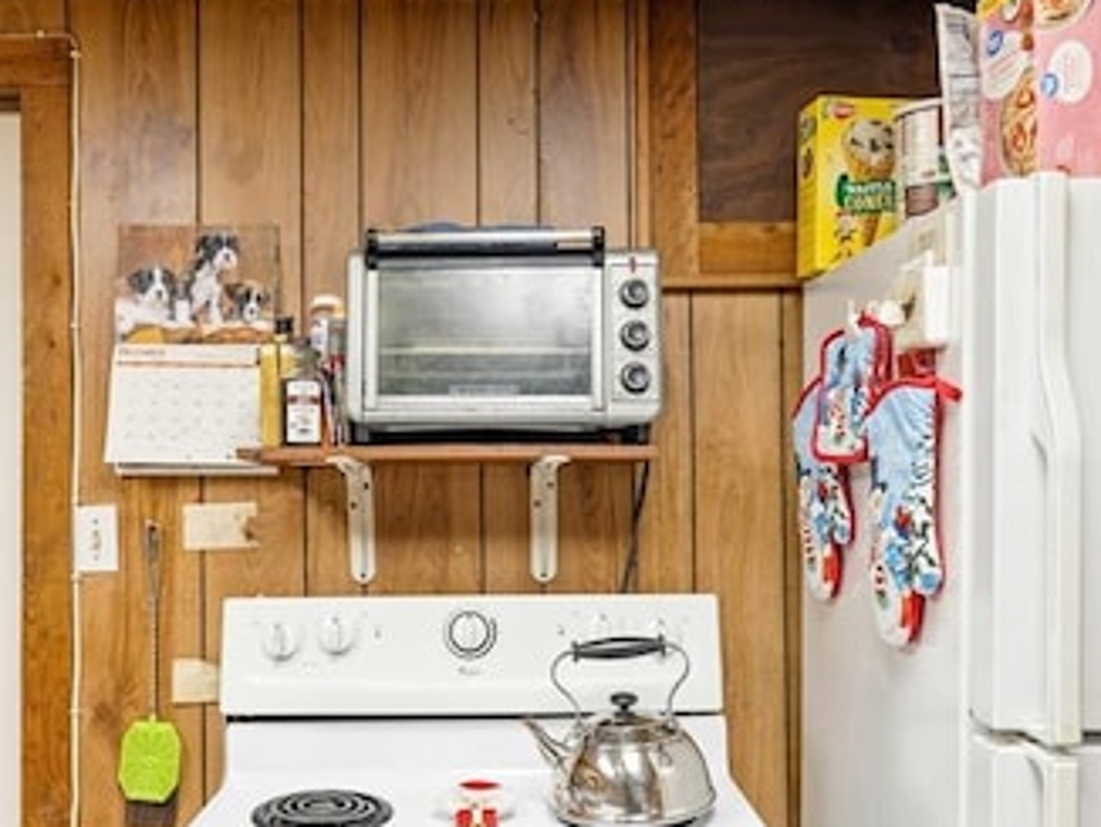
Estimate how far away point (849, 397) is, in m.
1.544
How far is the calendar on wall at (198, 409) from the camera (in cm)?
189.1
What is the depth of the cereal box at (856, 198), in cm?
174.6
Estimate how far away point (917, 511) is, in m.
1.366
